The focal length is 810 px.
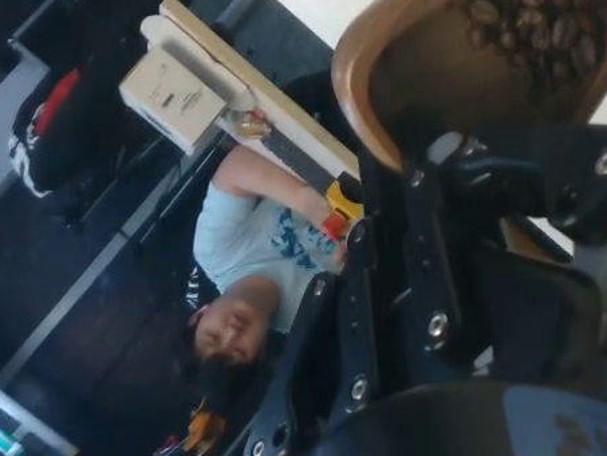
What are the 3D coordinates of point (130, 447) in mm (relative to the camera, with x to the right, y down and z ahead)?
(-873, 1107, 4086)

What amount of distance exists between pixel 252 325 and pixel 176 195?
89.68 inches

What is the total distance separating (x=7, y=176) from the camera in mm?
3876

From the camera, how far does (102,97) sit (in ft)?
8.40

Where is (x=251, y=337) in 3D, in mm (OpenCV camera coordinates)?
(-121, 253, 1871)

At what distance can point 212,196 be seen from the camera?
192.7 centimetres

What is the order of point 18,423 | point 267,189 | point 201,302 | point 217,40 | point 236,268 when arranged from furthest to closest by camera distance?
point 18,423 → point 201,302 → point 236,268 → point 267,189 → point 217,40

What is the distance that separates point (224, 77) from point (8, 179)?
9.370 feet

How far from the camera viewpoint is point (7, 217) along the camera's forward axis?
3.95m

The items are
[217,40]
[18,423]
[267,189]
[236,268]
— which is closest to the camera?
[217,40]

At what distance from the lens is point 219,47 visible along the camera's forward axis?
1.30m

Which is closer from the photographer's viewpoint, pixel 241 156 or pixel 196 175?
pixel 241 156

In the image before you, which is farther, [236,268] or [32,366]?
[32,366]

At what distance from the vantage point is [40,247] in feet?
13.12

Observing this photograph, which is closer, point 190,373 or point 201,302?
point 190,373

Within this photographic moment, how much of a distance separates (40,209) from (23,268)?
0.31m

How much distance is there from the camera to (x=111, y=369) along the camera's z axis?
13.288 feet

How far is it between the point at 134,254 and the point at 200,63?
9.320ft

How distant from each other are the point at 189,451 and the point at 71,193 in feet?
4.92

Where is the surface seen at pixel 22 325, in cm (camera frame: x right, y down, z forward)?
(-138.3, 47.9, 401.6)

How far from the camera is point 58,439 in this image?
3.77 metres

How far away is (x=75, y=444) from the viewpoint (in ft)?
13.26

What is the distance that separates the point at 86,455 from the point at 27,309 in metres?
0.79
